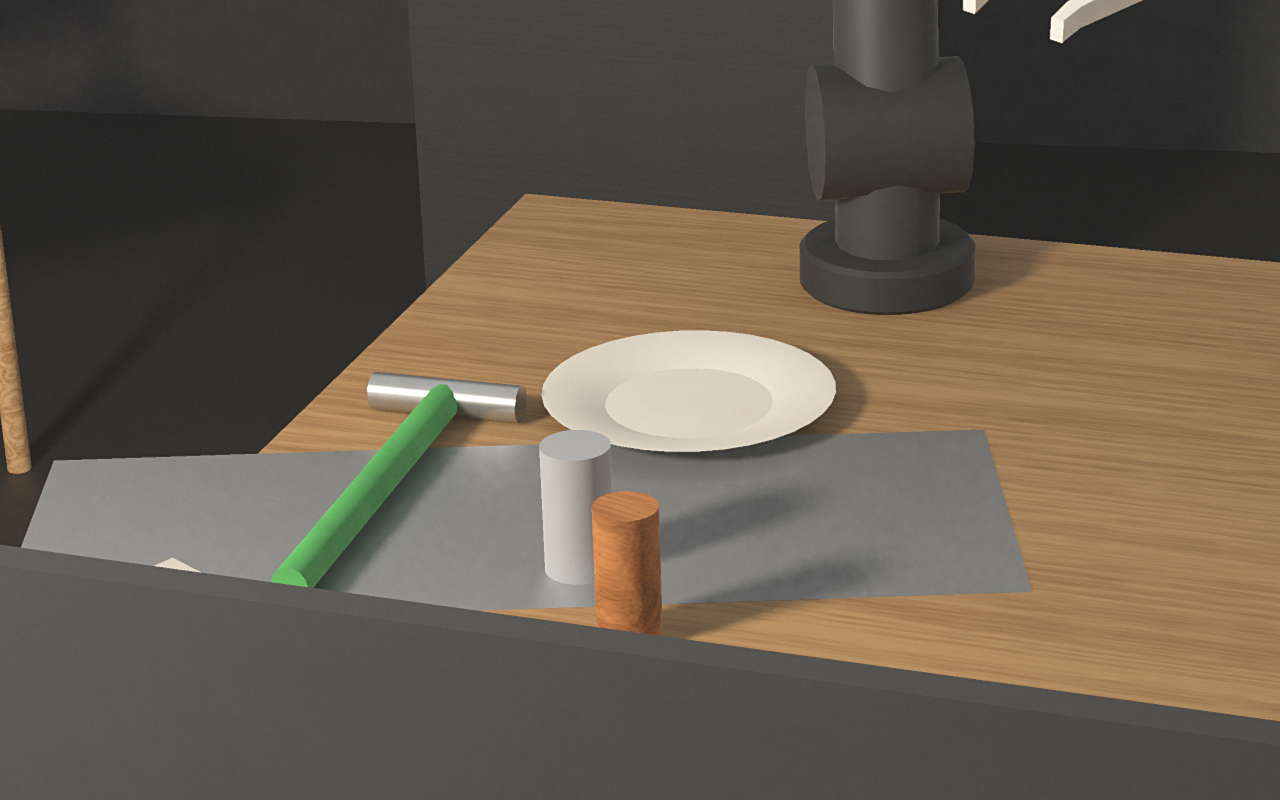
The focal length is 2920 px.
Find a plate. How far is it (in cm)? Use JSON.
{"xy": [689, 390], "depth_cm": 208.4}
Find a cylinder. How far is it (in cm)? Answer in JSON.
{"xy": [627, 562], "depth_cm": 172.3}
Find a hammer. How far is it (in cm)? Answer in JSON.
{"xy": [396, 457], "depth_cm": 195.2}
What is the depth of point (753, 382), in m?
2.093
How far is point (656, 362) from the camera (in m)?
2.122
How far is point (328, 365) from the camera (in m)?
3.731
